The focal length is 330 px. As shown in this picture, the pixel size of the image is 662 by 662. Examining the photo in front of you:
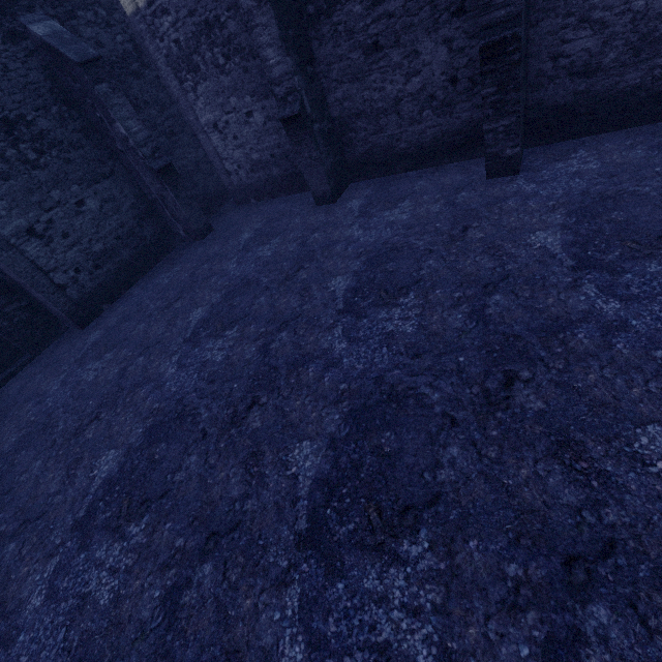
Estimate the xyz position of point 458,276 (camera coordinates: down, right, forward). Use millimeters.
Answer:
(-838, 1972, 5109)

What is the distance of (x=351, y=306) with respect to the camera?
5.54m

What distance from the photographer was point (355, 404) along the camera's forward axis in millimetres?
4133

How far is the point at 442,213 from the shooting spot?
6.58 meters

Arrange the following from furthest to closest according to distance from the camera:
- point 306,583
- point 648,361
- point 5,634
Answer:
point 5,634 > point 648,361 > point 306,583

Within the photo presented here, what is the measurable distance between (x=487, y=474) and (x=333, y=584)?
1697 millimetres

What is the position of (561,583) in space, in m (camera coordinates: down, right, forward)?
(1.84, 1.67, 2.41)

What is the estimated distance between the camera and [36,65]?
7836 millimetres

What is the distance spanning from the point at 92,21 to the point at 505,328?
41.3 feet

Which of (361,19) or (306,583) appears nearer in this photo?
(306,583)

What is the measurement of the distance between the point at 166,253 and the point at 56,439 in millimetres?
6641

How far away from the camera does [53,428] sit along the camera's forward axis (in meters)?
6.16

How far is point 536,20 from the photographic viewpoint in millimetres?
5789

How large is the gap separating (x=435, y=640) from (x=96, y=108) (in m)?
12.0

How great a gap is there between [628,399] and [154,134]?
12822 mm

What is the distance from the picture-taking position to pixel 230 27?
7824mm

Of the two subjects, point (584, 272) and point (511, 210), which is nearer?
point (584, 272)

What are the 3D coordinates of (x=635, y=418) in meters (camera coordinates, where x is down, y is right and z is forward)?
(0.78, 2.73, 2.96)

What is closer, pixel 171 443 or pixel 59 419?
pixel 171 443

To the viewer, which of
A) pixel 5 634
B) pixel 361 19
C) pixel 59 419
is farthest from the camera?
pixel 361 19

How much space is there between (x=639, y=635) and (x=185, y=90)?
42.8ft

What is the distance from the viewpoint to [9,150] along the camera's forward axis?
7539 mm

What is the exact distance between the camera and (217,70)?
28.5 feet
